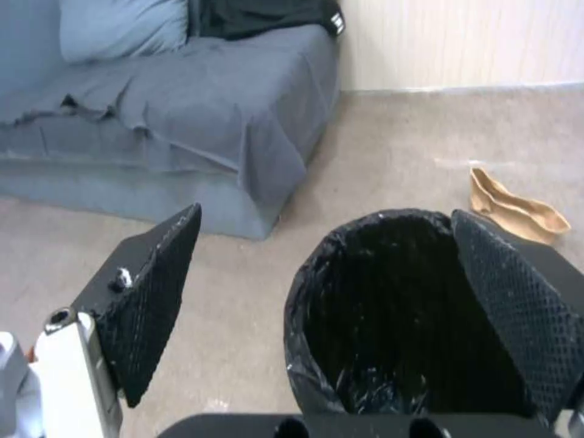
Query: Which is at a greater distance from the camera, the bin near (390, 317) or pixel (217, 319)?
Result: pixel (217, 319)
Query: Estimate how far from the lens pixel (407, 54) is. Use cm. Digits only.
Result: 115.4
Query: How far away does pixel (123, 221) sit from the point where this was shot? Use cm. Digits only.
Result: 101.5
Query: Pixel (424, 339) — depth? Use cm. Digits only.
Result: 44.0
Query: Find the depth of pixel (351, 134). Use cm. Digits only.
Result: 107.7
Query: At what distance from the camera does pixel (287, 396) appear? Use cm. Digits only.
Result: 53.9
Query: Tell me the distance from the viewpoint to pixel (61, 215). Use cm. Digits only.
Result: 112.3
